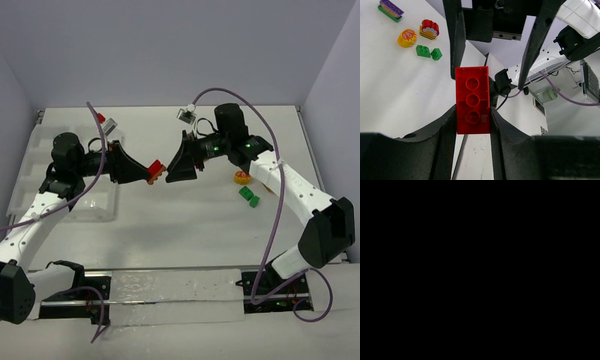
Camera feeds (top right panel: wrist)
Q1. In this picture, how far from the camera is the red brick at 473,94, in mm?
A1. Close to 136 millimeters.

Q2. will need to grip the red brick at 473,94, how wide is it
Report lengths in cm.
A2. Close to 3.2 centimeters.

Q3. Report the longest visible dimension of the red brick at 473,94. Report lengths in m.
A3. Best guess, 0.063 meters.

